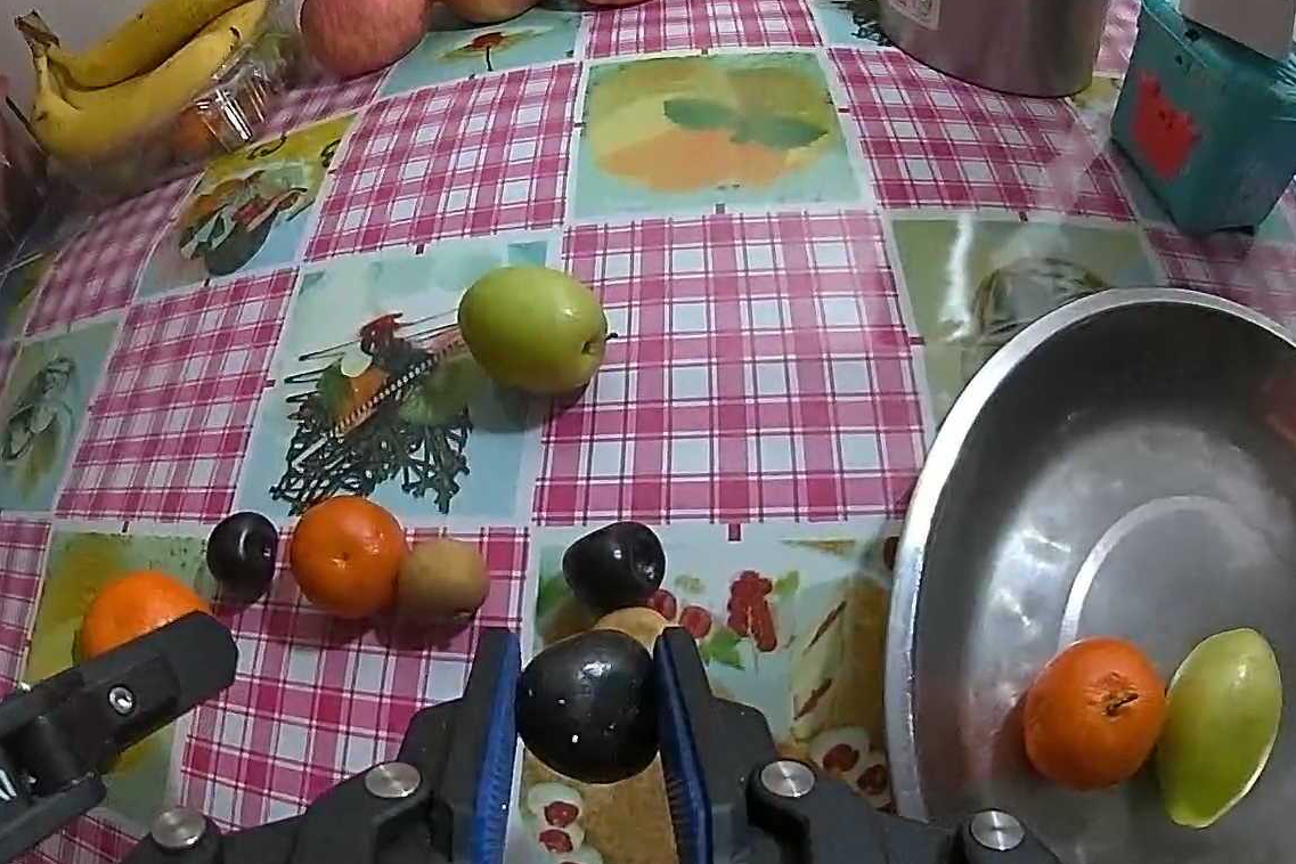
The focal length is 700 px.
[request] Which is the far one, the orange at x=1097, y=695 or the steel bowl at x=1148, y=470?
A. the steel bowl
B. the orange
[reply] A
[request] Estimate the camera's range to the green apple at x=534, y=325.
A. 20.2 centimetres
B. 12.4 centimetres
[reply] A
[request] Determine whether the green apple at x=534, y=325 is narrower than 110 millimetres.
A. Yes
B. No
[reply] A
